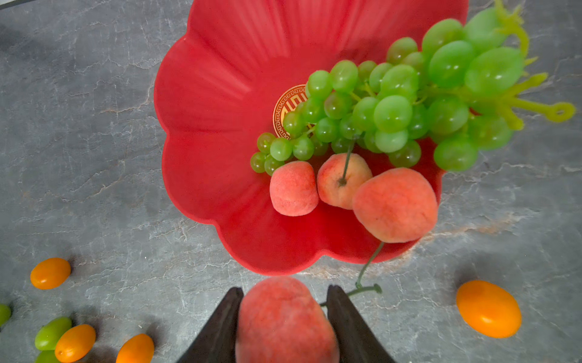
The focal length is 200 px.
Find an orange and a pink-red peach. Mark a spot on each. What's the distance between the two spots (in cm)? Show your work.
Orange: pixel (488, 306), depth ≈ 13.6 cm
Pink-red peach: pixel (292, 189), depth ≈ 15.5 cm
Difference in the image plane ≈ 14.9 cm
Depth difference = 15.5 - 13.6 = 1.9 cm
Distance = √(difference in the image plane² + depth difference²) = √(14.9² + 1.9²) = 15.0 cm
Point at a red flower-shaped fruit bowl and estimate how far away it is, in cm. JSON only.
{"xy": [251, 48], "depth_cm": 20.6}
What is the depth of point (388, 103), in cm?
10.5
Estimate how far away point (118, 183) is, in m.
0.256
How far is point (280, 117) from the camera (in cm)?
20.6
